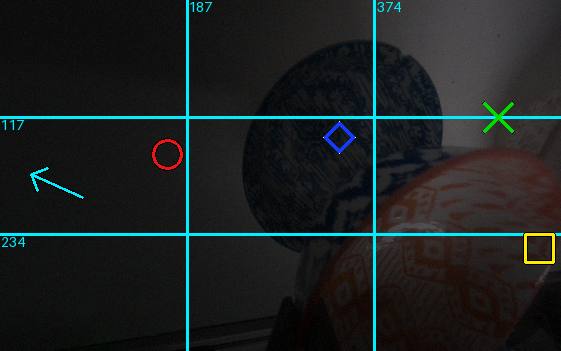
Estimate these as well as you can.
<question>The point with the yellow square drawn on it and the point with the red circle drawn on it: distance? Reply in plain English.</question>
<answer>20.3 cm</answer>
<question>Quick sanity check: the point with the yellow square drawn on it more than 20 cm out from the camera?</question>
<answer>No</answer>
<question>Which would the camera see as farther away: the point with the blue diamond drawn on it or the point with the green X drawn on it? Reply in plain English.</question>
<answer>The point with the green X drawn on it is more distant.</answer>
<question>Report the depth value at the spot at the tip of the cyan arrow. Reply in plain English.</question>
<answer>I'd say 16.4 cm.</answer>
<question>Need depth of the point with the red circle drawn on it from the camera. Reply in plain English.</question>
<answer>Maybe 17.3 cm.</answer>
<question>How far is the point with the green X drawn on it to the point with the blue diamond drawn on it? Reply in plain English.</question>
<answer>Close to 16.3 cm.</answer>
